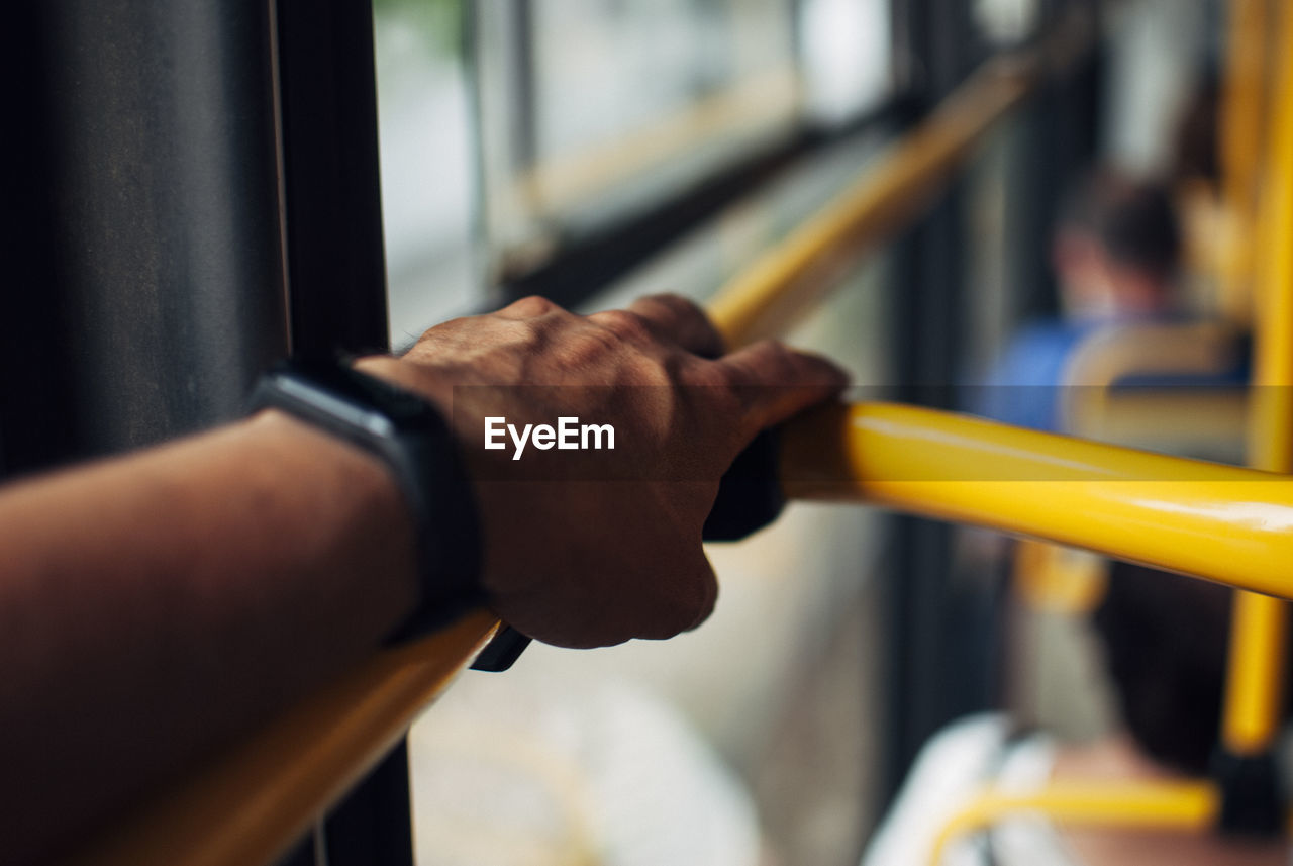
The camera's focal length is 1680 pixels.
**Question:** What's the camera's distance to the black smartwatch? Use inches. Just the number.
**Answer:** 16.1

